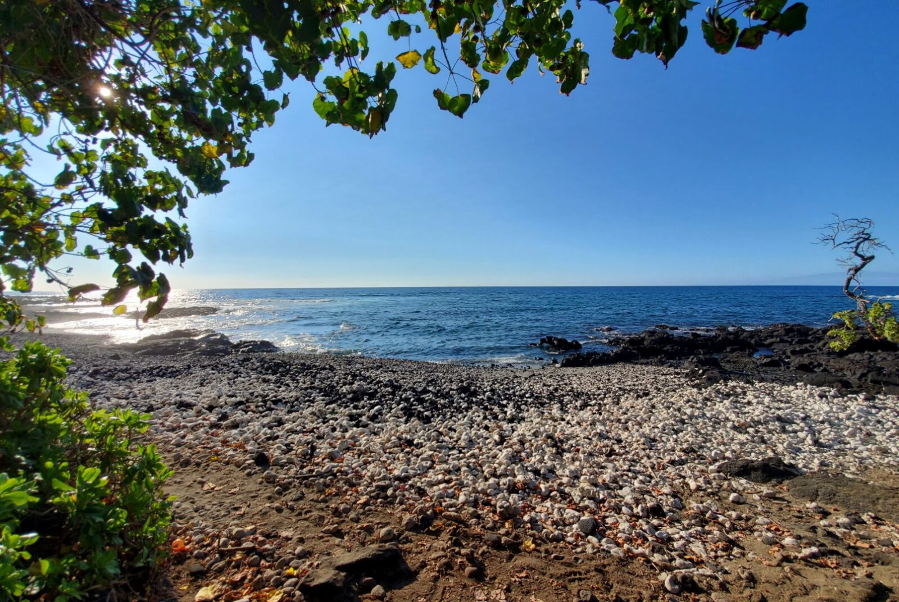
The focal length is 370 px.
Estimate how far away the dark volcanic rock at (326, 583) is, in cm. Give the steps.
Edges: (298, 585), (347, 585)
True span ~ 38.6 cm
Span in the image = 347 - 298 = 49 px
Depth = focal length * true span / span in the image = 370 * 38.6 / 49 = 291.5 cm
